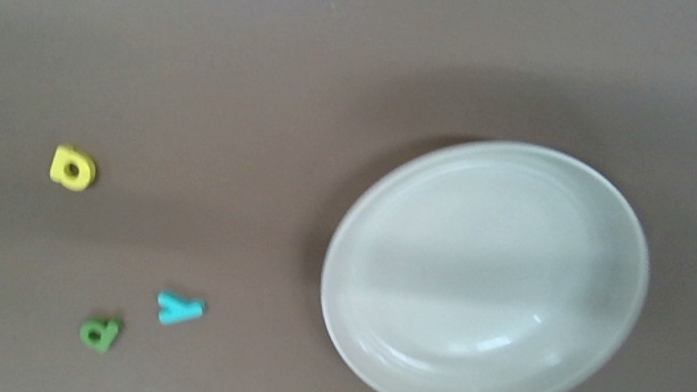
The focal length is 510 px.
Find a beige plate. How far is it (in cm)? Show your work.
Position in the image: (486, 275)
Edge pixels: (321, 279), (648, 279)
Apparent size = 648 - 321 = 327 px
Real size ~ 19.8 cm
Depth = focal length * real size / apparent size = 510 * 19.8 / 327 = 30.9 cm
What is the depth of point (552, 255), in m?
0.326
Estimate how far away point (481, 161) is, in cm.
29.6
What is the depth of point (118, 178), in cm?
33.4
